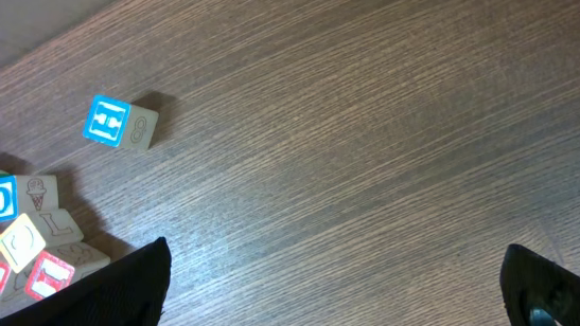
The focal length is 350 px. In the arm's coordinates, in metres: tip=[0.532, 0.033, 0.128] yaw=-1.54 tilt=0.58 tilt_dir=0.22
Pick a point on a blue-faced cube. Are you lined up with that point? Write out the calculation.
Blue-faced cube: pixel (121, 123)
Where the gripper would land: (362, 216)
Offset right in the image ~ -0.158 m
Offset up in the image ~ 0.061 m
Image right, in the arm's axes = (cos(yaw), sin(yaw)) = (cos(-1.54), sin(-1.54)) = (0.031, -1.000)
Image up, in the arm's axes = (-sin(yaw), cos(yaw)) = (1.000, 0.031)
Move = offset right * image right + offset up * image up = -0.158 * (0.031, -1.000) + 0.061 * (1.000, 0.031) = (0.056, 0.160) m
New position = tip + move = (0.532, 0.033) + (0.056, 0.160) = (0.588, 0.193) m
Length of the move = sqrt(0.056**2 + 0.160**2) = 0.170 m
Lined up (within 0.02 m)? 0.170 >= 0.02, so no
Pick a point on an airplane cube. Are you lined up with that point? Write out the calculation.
Airplane cube: pixel (29, 195)
Where the gripper would land: (362, 216)
Offset right in the image ~ -0.234 m
Offset up in the image ~ 0.012 m
Image right, in the arm's axes = (cos(yaw), sin(yaw)) = (cos(-1.54), sin(-1.54)) = (0.031, -1.000)
Image up, in the arm's axes = (-sin(yaw), cos(yaw)) = (1.000, 0.031)
Move = offset right * image right + offset up * image up = -0.234 * (0.031, -1.000) + 0.012 * (1.000, 0.031) = (0.005, 0.234) m
New position = tip + move = (0.532, 0.033) + (0.005, 0.234) = (0.537, 0.267) m
Length of the move = sqrt(0.005**2 + 0.234**2) = 0.234 m
Lined up (within 0.02 m)? 0.234 >= 0.02, so no
